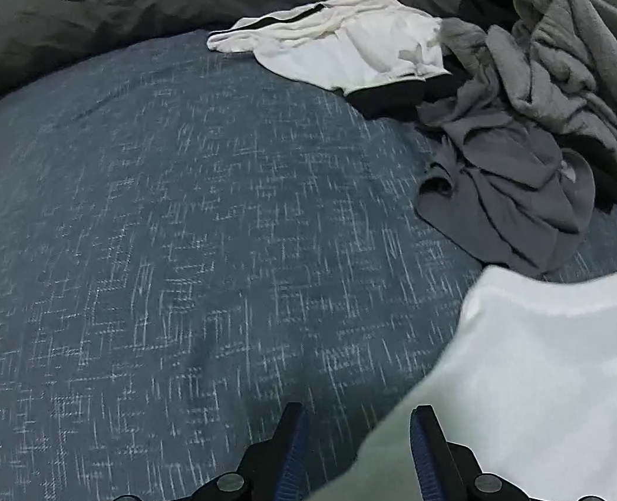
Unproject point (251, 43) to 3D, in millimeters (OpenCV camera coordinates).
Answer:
(-63, -210, 324)

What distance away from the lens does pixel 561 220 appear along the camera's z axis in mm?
190

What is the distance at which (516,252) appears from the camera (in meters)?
0.18

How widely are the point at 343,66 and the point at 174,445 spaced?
0.996 ft

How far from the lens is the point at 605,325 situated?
0.470 ft

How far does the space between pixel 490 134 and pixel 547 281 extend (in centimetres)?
11.1

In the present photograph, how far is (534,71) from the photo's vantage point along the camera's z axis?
214 mm

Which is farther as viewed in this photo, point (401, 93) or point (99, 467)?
point (401, 93)

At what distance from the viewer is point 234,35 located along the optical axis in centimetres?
33.7

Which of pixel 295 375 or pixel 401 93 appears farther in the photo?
pixel 401 93

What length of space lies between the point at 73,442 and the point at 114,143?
0.665 ft

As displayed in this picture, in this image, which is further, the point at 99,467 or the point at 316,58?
the point at 316,58

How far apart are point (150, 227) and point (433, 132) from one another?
0.644 feet

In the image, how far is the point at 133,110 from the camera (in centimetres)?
26.5

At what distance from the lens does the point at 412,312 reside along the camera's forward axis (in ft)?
0.51

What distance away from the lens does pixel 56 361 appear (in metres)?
0.13

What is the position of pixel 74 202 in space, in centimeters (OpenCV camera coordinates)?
(-14.8, -3.7, 19.7)
